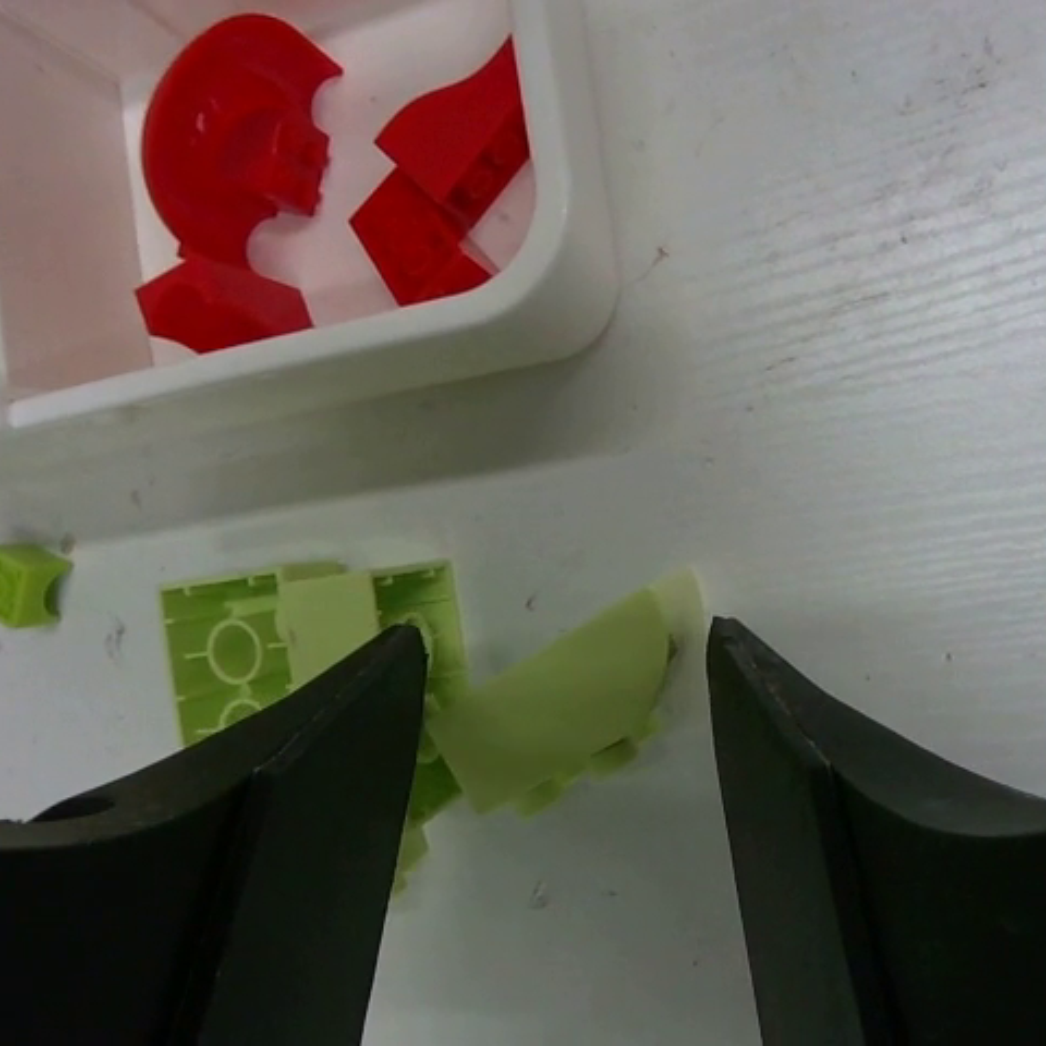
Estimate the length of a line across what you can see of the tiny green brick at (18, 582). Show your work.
Actual size ≈ 2.1 cm
Endpoints: (7, 627), (29, 543)
Apparent size = √((29 - 7)² + (627 - 543)²) = 87 px
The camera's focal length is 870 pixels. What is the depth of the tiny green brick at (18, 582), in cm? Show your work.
Depth = focal length · actual size / apparent size = 870 · 2.1 / 87 = 21.0 cm
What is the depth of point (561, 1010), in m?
0.176
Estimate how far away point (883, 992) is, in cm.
6.4
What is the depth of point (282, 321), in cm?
17.5
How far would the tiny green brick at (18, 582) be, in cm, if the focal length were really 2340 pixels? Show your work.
Depth = focal length · actual size / apparent size = 2340 · 2.1 / 87 = 56.5 cm
